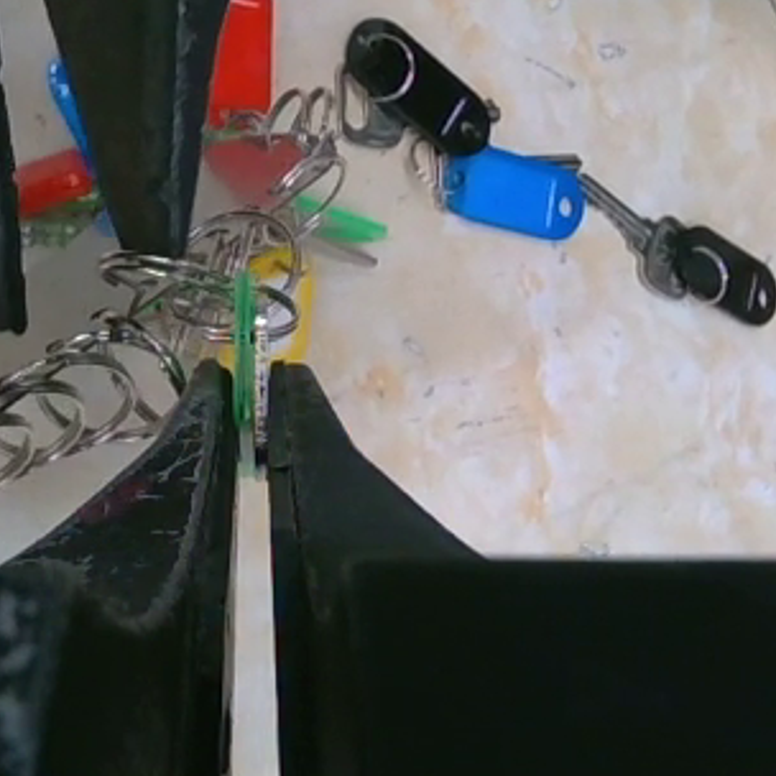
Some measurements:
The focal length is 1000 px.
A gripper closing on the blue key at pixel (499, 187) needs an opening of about 2.1 cm.
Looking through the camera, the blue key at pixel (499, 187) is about 28.3 cm away.
